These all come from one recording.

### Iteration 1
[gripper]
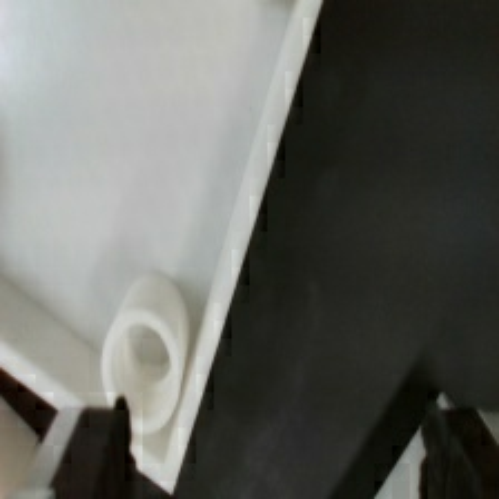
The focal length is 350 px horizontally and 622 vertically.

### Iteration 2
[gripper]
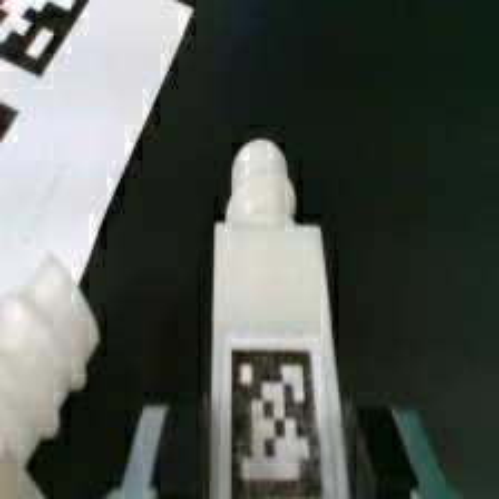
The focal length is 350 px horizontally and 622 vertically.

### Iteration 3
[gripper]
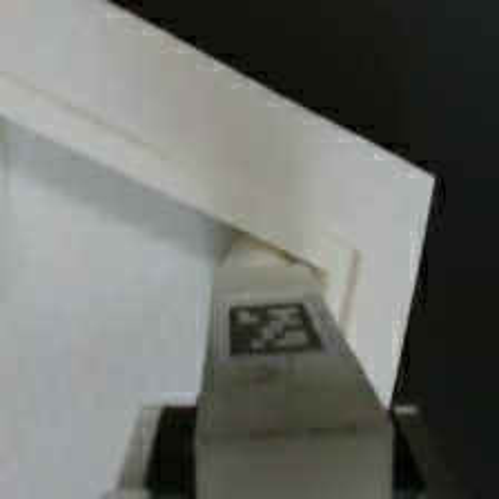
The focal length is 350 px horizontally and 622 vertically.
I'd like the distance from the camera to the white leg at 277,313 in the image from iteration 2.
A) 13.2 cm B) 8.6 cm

B


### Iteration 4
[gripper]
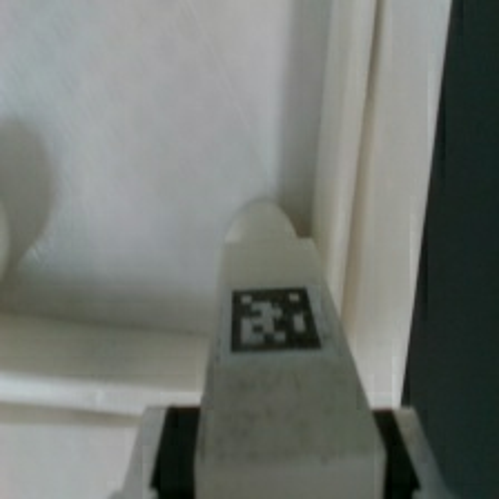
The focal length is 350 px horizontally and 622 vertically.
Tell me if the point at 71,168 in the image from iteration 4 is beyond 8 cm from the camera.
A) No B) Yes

B

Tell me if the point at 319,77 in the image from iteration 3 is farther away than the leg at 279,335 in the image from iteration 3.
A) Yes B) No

A

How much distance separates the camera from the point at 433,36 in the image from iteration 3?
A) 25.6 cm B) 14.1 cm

B

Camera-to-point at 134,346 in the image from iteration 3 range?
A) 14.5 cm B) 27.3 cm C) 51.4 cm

A

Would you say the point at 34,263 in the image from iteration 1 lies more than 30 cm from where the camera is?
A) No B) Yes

A

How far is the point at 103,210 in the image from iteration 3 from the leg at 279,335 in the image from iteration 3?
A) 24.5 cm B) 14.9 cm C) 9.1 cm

C

